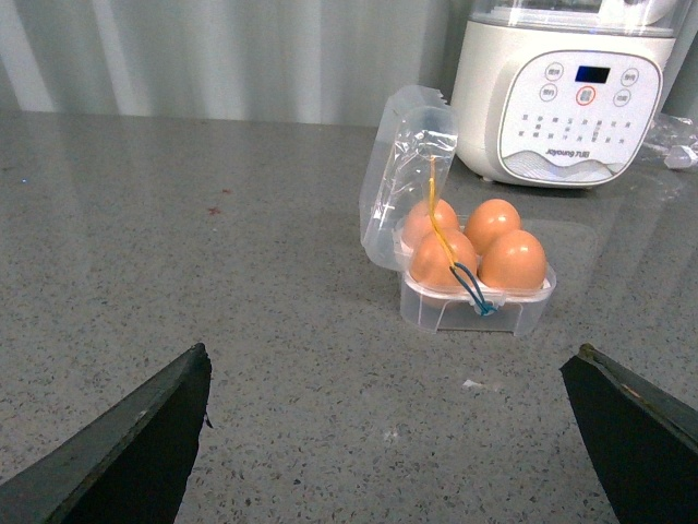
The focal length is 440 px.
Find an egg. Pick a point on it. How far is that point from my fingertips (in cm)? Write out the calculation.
Where the fingertips would meet: at (386, 360), depth ≈ 10.2 cm
Egg: at (513, 264), depth ≈ 26.6 cm
Forward = object depth - fingertip depth = 26.6 - 10.2 = 16.4 cm
Right of the fingertips ≈ 9.2 cm
Down from the fingertips ≈ -2.4 cm
Straight-line distance = √(forward² + right² + down²) = √(16.4² + 9.2² + (-2.4)²) = 19.0 cm
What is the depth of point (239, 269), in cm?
34.3
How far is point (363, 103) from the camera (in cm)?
70.3
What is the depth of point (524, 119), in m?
0.45
